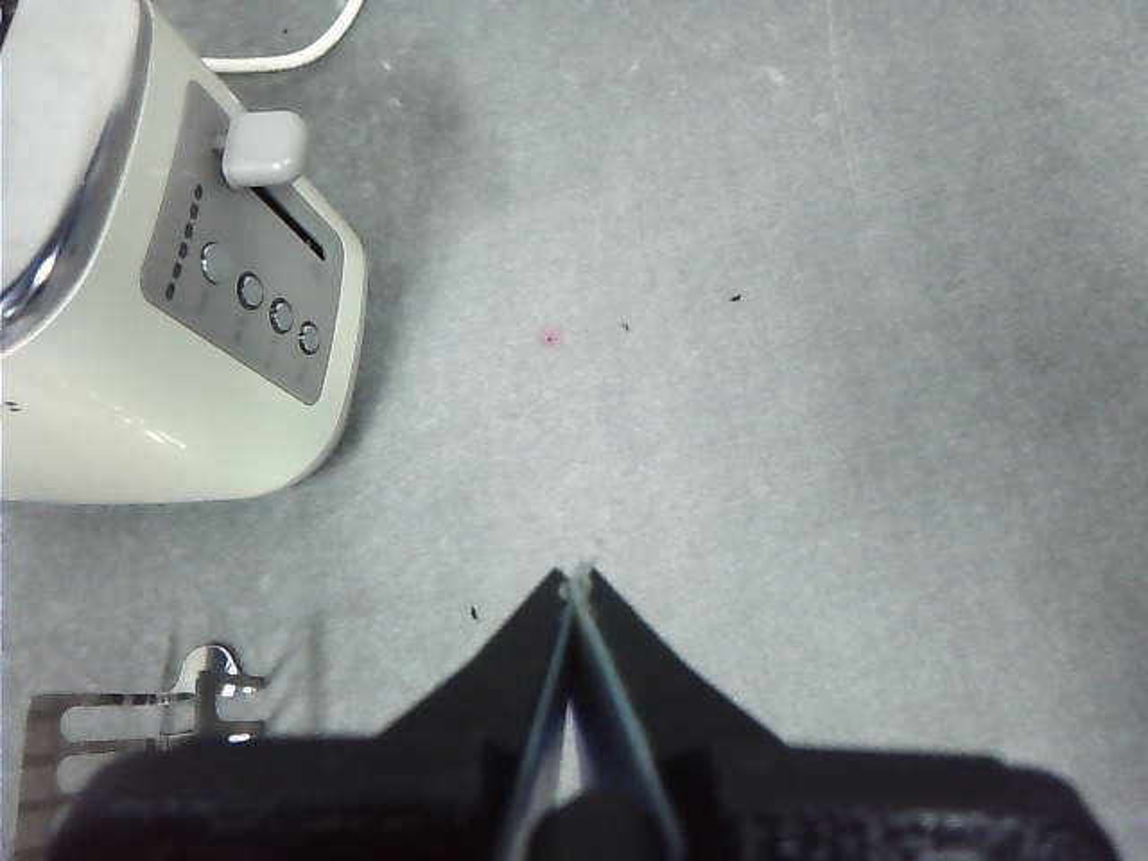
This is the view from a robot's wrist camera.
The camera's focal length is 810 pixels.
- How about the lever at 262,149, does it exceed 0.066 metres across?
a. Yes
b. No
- b. No
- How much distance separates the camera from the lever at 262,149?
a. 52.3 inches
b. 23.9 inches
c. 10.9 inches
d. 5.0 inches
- c. 10.9 inches
